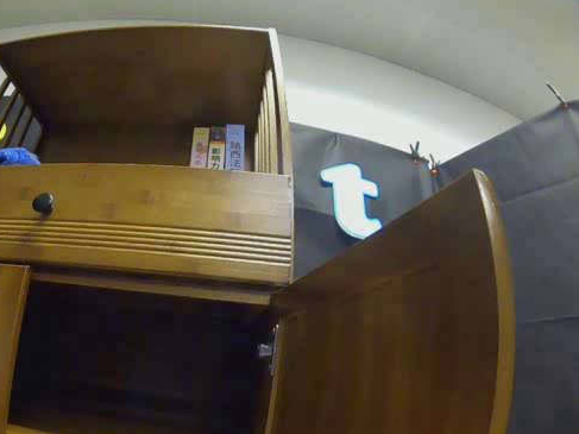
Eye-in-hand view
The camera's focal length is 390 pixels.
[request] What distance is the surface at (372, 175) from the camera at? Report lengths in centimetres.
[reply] 120.1 cm.
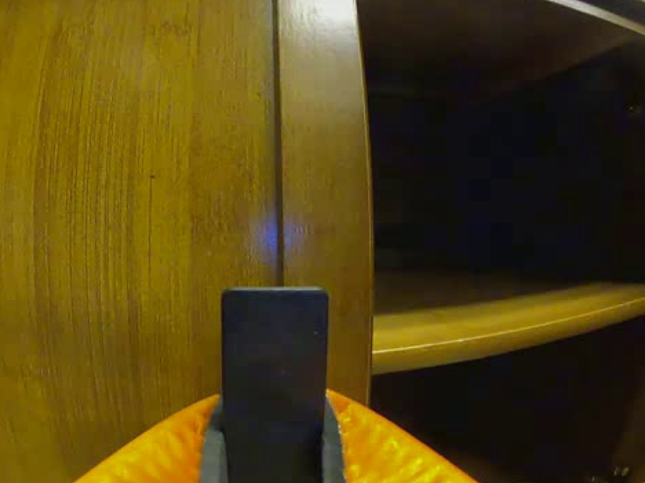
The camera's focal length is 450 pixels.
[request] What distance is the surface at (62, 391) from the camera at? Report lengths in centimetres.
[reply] 13.9 cm.
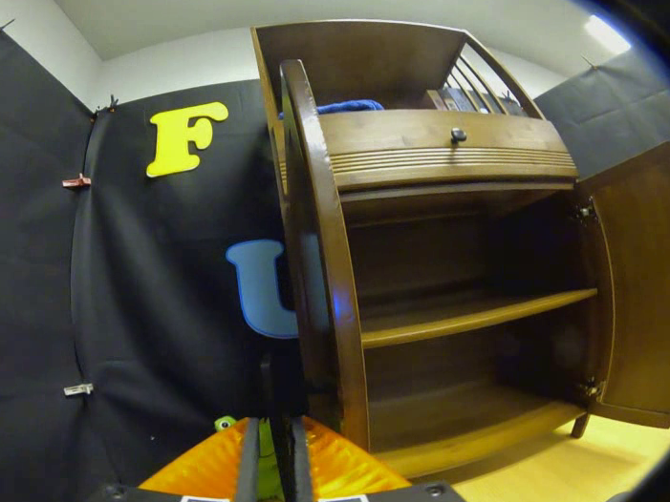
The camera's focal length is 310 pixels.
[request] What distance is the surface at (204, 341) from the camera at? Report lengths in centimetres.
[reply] 75.7 cm.
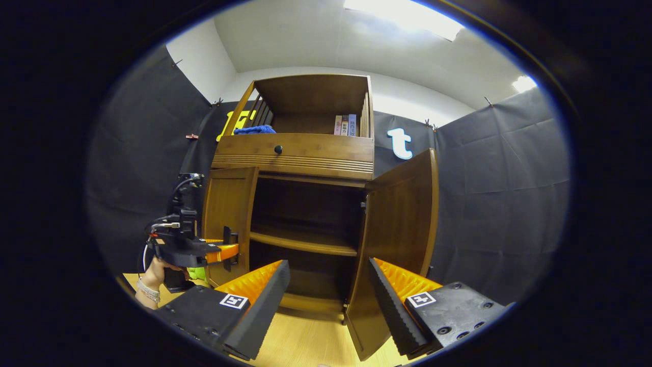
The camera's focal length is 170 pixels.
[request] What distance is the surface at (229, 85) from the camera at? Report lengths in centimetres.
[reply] 157.7 cm.
